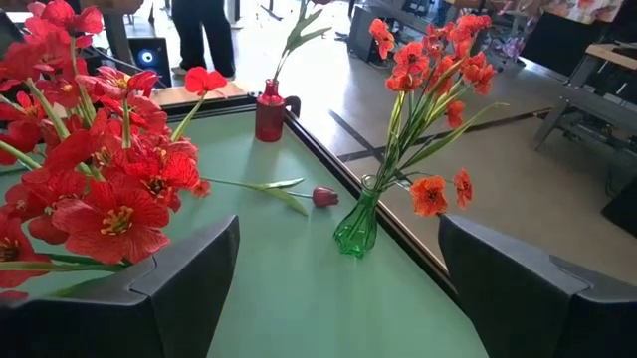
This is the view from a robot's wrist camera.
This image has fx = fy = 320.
Query: Suppose the picture is rotated 180 degrees. Which side of the gripper would the vase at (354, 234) then be on, left or right? Format: JSON
Result: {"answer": "left"}
Query: Nudging the vase sideways with fingers on its right side in the camera's view: away from the gripper or toward the gripper? Format: JSON
Result: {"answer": "toward the gripper"}
